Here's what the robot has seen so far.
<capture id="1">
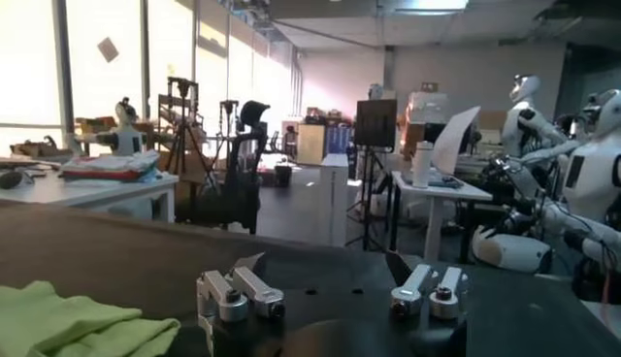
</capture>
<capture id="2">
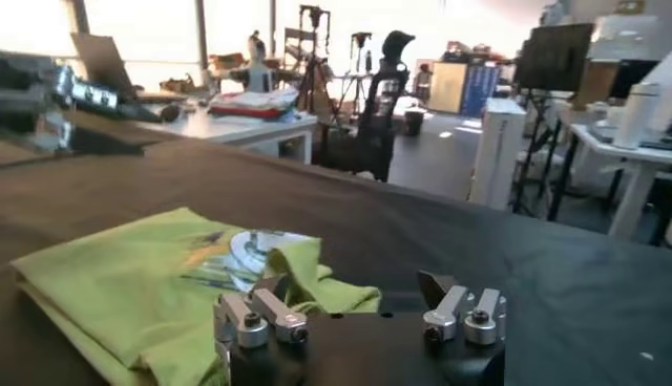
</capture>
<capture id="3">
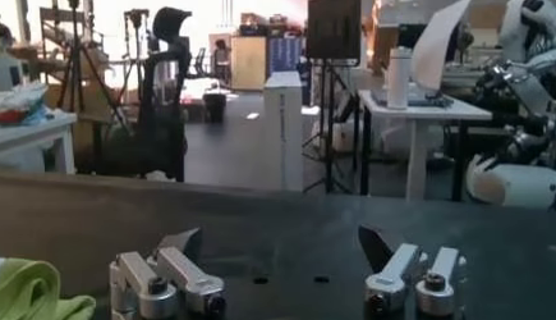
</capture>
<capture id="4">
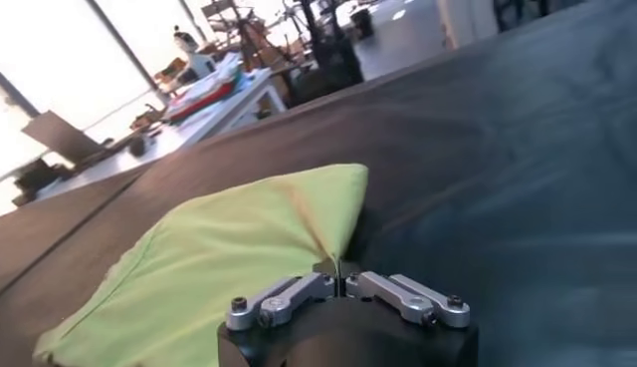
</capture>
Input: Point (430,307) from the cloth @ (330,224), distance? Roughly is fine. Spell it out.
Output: Twelve centimetres
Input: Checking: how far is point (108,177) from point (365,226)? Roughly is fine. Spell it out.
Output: Ninety-seven centimetres
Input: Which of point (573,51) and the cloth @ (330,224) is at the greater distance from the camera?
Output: Point (573,51)
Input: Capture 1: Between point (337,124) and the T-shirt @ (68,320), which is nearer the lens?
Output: The T-shirt @ (68,320)
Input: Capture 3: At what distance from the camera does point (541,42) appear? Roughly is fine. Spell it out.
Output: Two hundred fifty-nine centimetres
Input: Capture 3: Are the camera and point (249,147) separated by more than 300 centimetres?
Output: Yep
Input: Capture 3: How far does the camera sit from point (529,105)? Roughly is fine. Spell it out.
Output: Two hundred forty-six centimetres
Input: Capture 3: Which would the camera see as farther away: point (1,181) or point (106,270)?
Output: Point (1,181)
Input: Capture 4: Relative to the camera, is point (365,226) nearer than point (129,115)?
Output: Yep
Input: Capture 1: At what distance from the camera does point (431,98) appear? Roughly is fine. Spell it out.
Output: Six hundred eighty-four centimetres
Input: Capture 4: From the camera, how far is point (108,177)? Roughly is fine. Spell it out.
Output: Ninety-six centimetres
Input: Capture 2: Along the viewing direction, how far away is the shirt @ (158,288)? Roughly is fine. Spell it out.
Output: Twenty-nine centimetres
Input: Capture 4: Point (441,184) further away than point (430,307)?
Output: Yep
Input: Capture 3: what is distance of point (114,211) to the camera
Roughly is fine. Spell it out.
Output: Fifty-seven centimetres
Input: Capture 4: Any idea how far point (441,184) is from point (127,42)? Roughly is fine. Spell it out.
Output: Four hundred sixty-seven centimetres
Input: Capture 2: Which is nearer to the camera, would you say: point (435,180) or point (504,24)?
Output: Point (435,180)
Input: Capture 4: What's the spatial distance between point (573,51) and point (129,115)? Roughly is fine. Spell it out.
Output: Four hundred twenty-four centimetres
